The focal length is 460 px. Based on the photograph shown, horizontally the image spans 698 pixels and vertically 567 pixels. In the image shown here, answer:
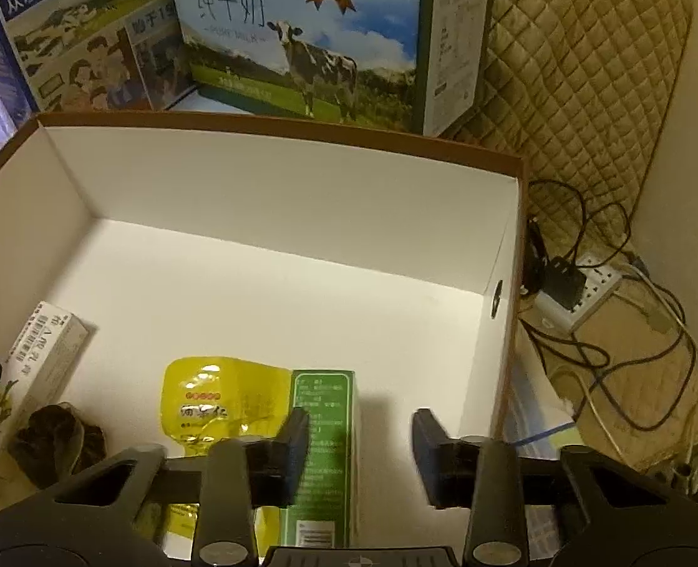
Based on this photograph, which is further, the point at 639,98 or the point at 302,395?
the point at 639,98

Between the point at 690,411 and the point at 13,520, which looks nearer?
the point at 13,520

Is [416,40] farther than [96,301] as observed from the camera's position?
No

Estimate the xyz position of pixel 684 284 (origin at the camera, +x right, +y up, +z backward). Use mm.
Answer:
(546, 6, -620)

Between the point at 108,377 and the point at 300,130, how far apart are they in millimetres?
200

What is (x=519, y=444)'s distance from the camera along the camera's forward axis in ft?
0.806

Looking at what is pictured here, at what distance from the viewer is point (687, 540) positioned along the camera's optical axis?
0.157 feet

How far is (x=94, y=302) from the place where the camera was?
315mm

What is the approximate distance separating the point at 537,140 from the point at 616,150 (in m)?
0.147

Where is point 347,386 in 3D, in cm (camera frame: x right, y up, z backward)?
(-0.1, -4.7, -21.0)

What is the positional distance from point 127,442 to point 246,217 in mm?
165

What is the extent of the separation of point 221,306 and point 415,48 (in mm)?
216

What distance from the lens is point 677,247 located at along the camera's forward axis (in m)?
0.626

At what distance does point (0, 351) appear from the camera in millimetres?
284

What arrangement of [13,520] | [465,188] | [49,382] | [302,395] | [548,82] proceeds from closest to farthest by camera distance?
1. [13,520]
2. [302,395]
3. [465,188]
4. [49,382]
5. [548,82]

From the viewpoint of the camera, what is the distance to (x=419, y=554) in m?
0.056

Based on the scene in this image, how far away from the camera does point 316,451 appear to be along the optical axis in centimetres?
19.2

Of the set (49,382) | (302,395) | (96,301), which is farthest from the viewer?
(96,301)

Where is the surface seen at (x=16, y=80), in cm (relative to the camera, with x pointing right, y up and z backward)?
(-27.8, 17.4, -29.0)

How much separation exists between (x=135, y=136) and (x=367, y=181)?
15.5cm

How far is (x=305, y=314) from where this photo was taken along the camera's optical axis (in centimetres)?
29.9

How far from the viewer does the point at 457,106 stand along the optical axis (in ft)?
1.237

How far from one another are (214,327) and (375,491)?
14.6cm
